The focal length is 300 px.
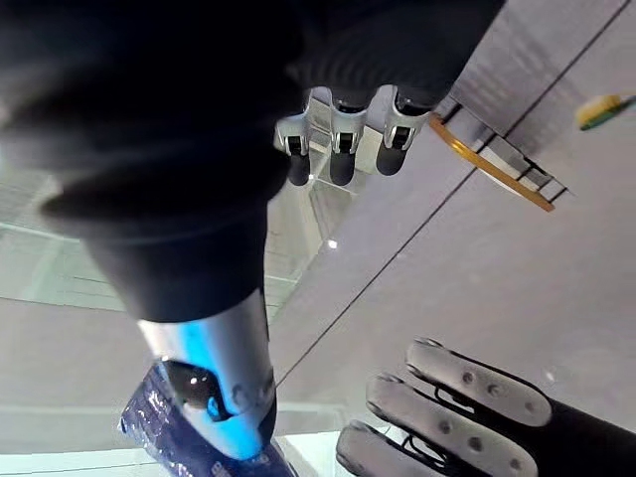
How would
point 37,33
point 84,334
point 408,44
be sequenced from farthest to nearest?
point 84,334 > point 408,44 > point 37,33

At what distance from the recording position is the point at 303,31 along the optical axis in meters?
0.047

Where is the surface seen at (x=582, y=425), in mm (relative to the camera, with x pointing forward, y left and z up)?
(142, -134, -87)

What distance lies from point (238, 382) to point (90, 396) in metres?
1.203

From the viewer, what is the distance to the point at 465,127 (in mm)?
504

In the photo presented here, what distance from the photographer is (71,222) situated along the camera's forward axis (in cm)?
4.8

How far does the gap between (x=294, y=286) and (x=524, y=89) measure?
59.6 cm

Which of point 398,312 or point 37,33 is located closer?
point 37,33

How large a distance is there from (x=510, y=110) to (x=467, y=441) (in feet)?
1.791

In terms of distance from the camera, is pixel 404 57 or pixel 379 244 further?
pixel 379 244

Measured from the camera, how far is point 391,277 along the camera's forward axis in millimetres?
769

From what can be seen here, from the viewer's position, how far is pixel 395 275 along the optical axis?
769 millimetres

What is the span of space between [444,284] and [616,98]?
20.65 inches

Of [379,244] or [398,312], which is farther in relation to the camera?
[398,312]

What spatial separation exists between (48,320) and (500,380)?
91.8 centimetres

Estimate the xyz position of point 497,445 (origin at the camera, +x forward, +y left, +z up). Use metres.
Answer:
(0.138, -0.088, -0.092)

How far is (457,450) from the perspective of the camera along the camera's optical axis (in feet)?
0.461

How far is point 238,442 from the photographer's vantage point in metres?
0.121

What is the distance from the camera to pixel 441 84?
2.76 inches

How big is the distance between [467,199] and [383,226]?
18.1 cm

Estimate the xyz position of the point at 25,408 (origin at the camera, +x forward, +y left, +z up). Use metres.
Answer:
(0.927, 0.912, -0.512)

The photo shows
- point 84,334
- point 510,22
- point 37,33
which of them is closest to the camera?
point 37,33

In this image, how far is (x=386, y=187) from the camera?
1.868 feet
